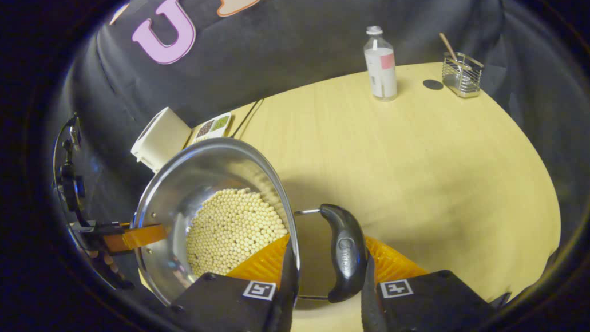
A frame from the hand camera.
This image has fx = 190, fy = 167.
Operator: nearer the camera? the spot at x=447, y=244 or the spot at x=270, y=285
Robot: the spot at x=270, y=285
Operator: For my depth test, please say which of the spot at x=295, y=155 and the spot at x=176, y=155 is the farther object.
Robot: the spot at x=295, y=155
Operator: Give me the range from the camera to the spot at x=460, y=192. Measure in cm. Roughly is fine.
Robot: around 19 centimeters
